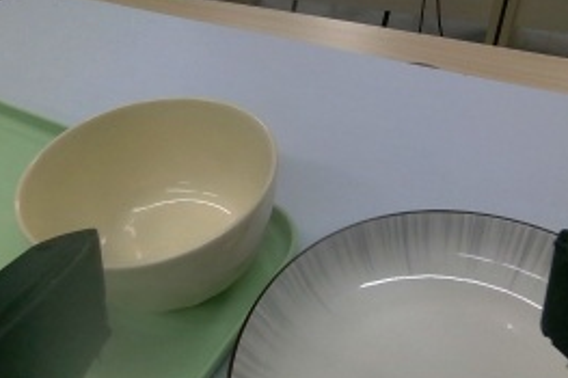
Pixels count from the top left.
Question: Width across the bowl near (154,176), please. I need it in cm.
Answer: 11.2 cm

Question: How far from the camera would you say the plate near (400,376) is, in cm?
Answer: 19.8 cm

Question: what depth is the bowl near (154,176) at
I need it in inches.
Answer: 10.9 in

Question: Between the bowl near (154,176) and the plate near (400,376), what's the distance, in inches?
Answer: 6.8 in

